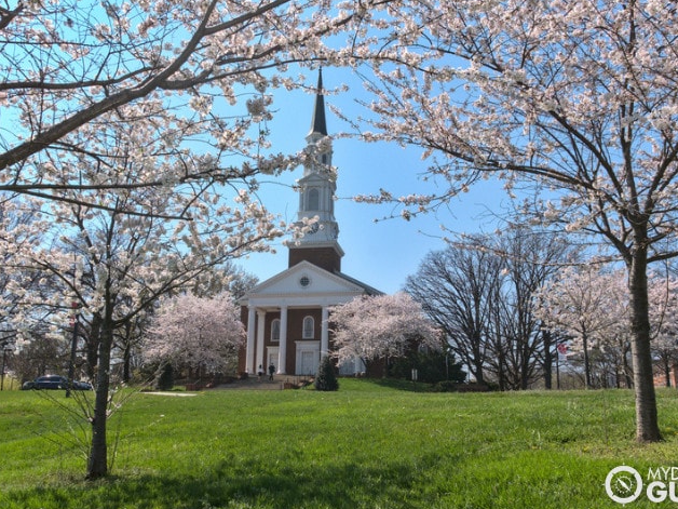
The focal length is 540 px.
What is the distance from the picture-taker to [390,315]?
36.1 meters

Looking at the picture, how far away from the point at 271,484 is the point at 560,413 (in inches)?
213

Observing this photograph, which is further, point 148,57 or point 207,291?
point 207,291

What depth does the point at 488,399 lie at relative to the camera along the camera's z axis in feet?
46.4

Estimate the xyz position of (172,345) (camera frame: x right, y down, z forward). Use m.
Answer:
(-10.97, 5.96, 35.38)

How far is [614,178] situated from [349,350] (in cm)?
3160

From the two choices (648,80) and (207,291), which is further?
(207,291)

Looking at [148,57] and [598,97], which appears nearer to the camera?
[148,57]

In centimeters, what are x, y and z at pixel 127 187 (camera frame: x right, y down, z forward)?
(-158, -50, 403)

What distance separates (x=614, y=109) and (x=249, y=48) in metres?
3.87

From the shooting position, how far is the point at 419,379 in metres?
35.0

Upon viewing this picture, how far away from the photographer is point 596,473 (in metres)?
4.68

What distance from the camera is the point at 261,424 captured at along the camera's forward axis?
9.98 meters

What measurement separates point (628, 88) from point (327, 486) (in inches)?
198

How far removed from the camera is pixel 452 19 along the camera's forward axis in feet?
17.8

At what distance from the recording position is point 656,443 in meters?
5.79

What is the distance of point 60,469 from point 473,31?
721cm

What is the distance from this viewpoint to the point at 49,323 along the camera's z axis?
291 inches

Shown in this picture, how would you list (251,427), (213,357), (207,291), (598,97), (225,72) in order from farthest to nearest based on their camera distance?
(213,357), (251,427), (207,291), (598,97), (225,72)

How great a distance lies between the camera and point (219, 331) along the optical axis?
3830 cm

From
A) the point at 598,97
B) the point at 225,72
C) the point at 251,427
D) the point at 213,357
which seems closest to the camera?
the point at 225,72

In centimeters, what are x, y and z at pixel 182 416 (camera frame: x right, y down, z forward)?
(-355, 368, 1223)

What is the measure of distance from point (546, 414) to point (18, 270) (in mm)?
8039
